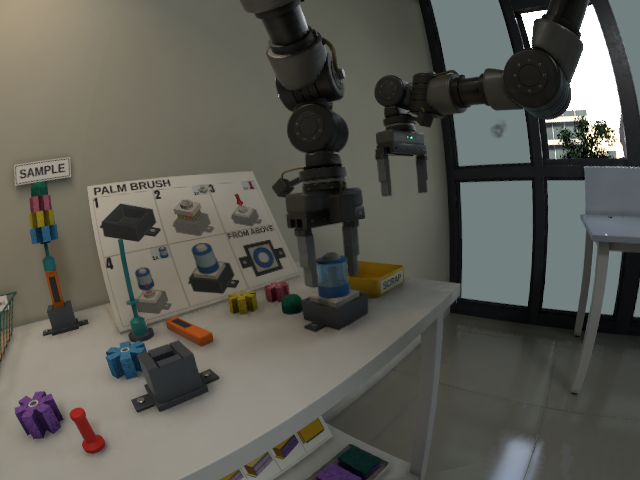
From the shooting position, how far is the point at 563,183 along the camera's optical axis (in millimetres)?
1462

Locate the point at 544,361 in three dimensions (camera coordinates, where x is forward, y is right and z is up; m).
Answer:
(1.270, 1.215, -0.658)

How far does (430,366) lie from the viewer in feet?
1.897

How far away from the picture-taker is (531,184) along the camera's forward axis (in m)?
1.615

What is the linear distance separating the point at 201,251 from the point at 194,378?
13.97 inches

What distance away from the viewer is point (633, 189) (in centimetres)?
108.4

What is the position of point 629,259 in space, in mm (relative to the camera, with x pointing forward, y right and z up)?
(1169, 1839, -116)

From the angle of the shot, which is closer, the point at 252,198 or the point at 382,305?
the point at 382,305

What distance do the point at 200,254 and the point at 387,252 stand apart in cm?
102.0

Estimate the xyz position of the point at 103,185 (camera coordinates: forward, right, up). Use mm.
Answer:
(514, -441, 111)

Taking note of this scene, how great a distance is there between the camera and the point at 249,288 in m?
0.624

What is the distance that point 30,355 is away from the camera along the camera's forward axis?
32.1 cm

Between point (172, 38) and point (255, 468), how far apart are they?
1.195 meters

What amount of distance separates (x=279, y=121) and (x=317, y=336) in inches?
29.79

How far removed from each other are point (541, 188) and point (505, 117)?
0.514 meters

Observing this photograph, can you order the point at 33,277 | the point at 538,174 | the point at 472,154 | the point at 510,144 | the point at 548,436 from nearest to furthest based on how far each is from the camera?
the point at 33,277
the point at 548,436
the point at 538,174
the point at 510,144
the point at 472,154

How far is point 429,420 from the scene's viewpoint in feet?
1.963

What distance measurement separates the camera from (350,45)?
1.193 meters

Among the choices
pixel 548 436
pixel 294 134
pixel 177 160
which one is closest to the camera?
pixel 294 134

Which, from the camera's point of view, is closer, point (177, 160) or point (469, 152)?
point (177, 160)

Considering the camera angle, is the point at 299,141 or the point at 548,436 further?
the point at 548,436

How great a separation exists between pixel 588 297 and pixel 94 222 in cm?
237.7

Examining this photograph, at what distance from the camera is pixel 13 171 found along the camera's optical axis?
1.366 ft
